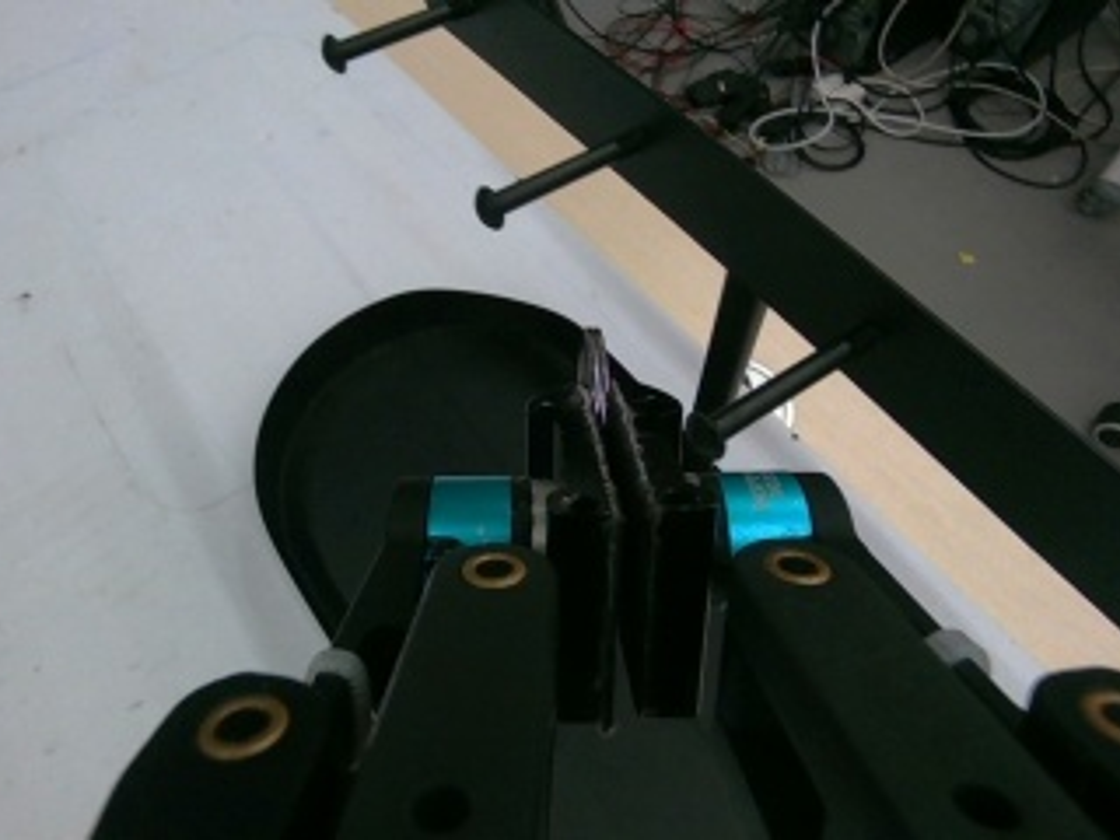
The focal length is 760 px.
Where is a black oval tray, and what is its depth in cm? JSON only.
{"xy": [355, 404], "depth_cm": 34.9}
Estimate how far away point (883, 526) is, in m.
0.324
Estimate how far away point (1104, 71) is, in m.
1.429
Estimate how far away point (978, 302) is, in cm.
122.8
